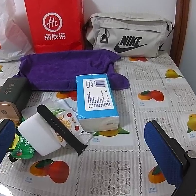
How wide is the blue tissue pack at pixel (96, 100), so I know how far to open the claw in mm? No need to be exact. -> 88 millimetres.
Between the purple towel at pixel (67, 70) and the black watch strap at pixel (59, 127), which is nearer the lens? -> The black watch strap.
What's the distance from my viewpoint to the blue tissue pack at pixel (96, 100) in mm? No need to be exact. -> 349 millimetres.
